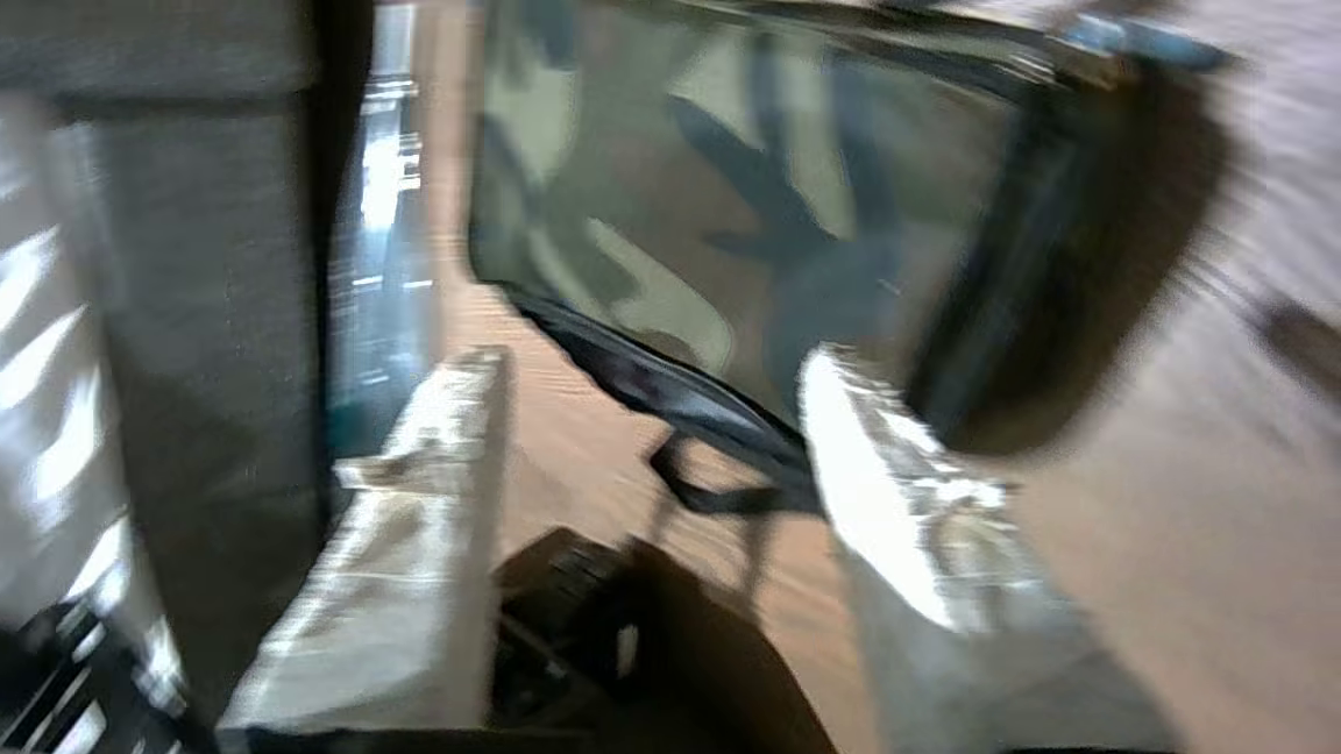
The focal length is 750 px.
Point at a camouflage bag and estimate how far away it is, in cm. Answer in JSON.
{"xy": [785, 176], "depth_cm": 33.8}
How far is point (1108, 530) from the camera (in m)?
0.434
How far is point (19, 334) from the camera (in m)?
0.670
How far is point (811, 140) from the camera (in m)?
0.324
